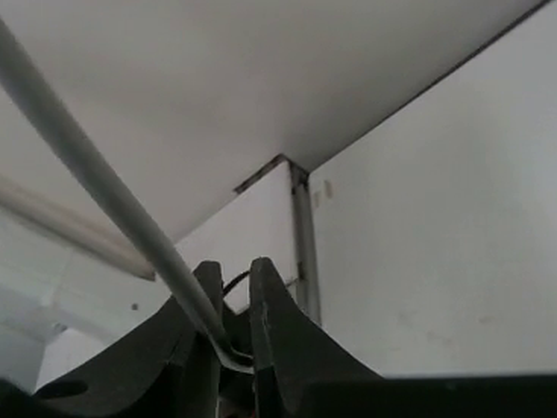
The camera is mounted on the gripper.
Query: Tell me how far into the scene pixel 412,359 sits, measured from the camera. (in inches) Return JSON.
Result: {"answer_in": 19.4}
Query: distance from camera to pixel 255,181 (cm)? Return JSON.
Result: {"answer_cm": 81.7}
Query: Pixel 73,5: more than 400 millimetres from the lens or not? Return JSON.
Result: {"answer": true}
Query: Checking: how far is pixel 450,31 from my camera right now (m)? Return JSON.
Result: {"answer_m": 0.683}
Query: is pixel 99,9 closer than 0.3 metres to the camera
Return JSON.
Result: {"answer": false}
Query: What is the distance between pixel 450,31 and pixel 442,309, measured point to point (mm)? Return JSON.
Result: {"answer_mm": 346}
